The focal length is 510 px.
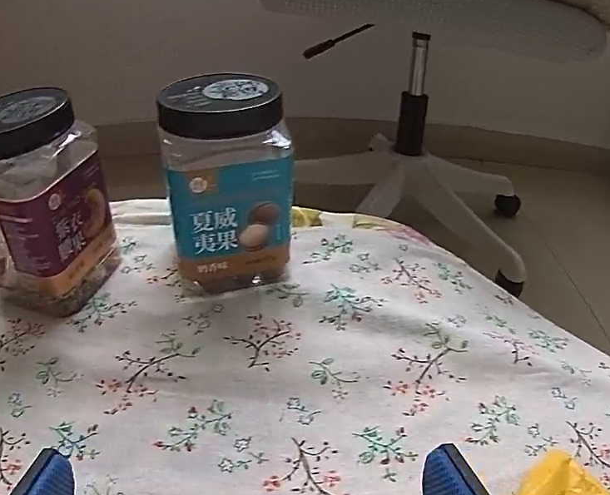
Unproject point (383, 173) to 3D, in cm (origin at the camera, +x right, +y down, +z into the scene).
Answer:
(14.4, -13.8, 93.5)

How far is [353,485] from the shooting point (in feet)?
0.919

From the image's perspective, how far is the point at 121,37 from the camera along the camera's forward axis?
3.630ft

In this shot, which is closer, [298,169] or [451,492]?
[451,492]

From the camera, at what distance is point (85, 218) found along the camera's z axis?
0.380 m

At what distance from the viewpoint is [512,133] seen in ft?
4.406

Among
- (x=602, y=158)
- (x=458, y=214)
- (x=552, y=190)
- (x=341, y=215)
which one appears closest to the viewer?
(x=341, y=215)

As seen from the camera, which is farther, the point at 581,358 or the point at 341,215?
the point at 341,215

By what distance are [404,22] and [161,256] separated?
40.0 centimetres

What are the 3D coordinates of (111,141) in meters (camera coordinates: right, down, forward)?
(-0.493, -0.288, 1.250)

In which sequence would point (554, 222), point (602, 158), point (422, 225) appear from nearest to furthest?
point (422, 225) → point (554, 222) → point (602, 158)

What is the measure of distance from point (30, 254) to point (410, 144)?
725 millimetres

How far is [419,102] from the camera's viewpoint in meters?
0.878

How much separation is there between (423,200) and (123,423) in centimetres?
73.3

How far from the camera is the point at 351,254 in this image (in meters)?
0.466

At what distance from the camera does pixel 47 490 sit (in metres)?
0.088

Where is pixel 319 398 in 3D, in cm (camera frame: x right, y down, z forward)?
(1.0, 10.1, 33.4)

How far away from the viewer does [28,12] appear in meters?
1.017

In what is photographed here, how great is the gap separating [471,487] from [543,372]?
0.310m

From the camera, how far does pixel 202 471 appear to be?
0.921ft

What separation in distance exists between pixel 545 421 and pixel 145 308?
1.047ft

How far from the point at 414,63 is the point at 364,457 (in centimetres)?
72.9

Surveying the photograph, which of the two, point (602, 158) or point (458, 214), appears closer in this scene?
point (458, 214)
